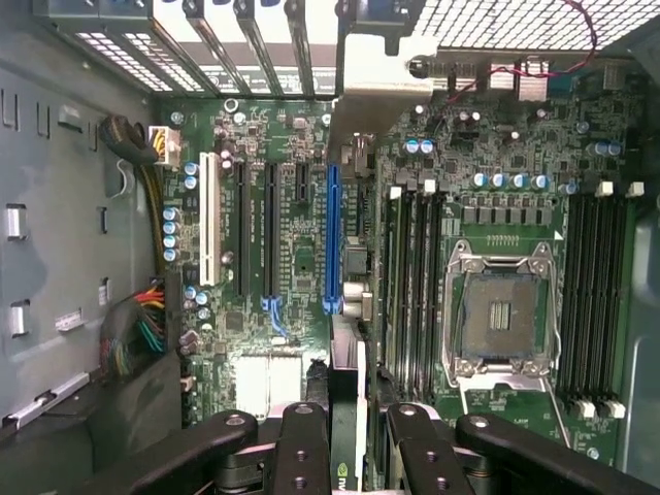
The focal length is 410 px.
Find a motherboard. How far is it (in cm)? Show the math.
Location: (464, 231)
Edge pixels: (184, 298), (629, 274)
Size in the image = sqrt((629 - 184)^2 + (298 - 274)^2) = 446 px
Physical size ≈ 30.5 cm
Distance from the camera = focal length * physical size / size in the image = 410 * 30.5 / 446 = 28.0 cm
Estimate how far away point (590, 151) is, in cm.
26.9
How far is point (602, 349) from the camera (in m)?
0.28
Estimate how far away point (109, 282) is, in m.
0.22
